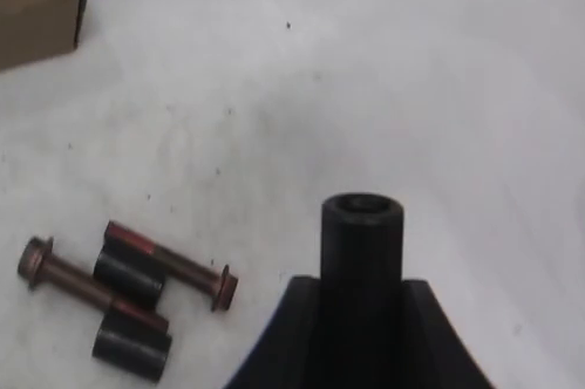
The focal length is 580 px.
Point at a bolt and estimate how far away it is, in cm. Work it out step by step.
Location: (220, 286)
Edge pixels: (117, 222), (232, 295)
Apparent size = √((232 − 117)² + (295 − 222)²) = 136 px
Real size ≈ 5.9 cm
Depth = focal length × real size / apparent size = 580 × 5.9 / 136 = 25.2 cm
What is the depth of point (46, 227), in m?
0.245
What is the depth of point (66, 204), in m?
0.253
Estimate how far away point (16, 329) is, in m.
0.226
